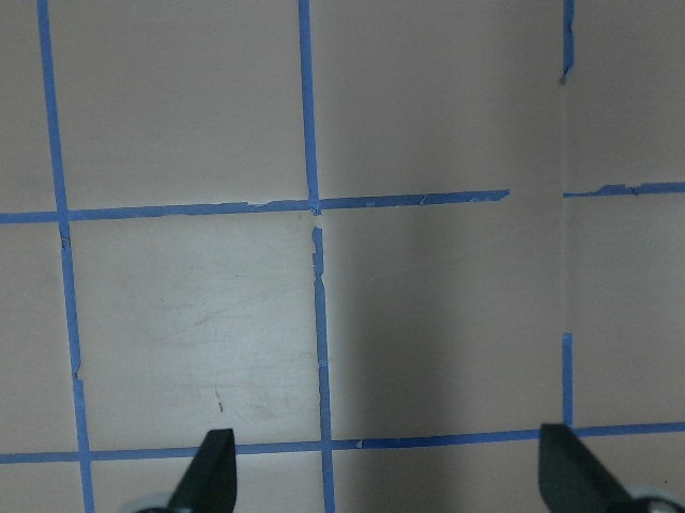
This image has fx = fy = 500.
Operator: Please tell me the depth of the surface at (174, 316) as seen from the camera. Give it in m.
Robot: 0.478 m
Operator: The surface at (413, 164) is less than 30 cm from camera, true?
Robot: No
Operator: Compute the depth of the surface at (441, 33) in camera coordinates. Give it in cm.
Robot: 45.6 cm
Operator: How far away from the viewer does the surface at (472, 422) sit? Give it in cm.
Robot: 49.2 cm
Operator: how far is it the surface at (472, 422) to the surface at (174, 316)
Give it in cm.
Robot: 31.0 cm
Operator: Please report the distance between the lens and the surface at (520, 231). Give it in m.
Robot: 0.474 m
